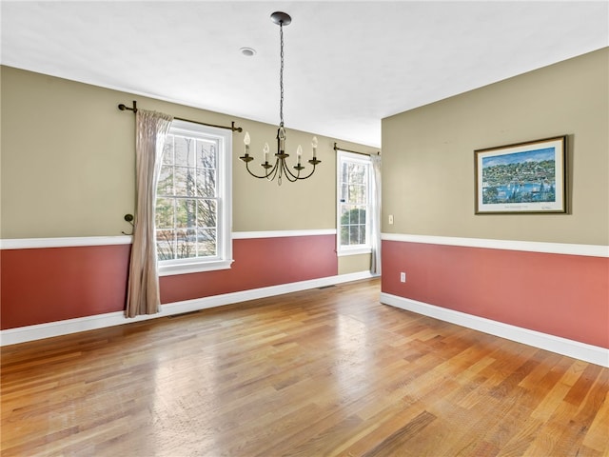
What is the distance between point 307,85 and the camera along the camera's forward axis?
10.9 ft

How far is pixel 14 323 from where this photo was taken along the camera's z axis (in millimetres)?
2973

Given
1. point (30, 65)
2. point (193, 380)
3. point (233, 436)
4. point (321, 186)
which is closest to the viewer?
point (233, 436)

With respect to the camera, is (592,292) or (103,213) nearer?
(592,292)

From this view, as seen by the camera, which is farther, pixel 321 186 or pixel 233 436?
pixel 321 186

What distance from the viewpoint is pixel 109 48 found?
2627 millimetres

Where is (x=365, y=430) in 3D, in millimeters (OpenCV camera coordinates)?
(357, 1176, 1802)

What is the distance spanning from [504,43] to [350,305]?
3.25m

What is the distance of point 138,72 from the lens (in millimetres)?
3061

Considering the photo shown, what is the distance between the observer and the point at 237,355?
2.74 meters

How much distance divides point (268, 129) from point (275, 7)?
8.46 ft

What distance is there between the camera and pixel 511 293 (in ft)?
10.2

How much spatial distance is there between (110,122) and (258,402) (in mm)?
3276

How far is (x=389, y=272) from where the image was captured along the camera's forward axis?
432 cm

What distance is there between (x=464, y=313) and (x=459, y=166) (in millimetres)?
1671

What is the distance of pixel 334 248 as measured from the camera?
5.53m

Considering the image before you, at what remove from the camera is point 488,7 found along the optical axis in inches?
82.4

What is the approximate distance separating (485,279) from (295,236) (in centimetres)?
272

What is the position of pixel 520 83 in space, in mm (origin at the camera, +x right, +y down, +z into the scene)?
(2110, -1420, 3033)

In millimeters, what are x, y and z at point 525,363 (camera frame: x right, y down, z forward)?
(1871, 1139, 2621)

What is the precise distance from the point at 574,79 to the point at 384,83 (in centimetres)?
163

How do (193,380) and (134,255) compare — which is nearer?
(193,380)

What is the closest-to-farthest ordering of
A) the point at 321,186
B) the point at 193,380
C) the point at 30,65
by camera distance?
1. the point at 193,380
2. the point at 30,65
3. the point at 321,186
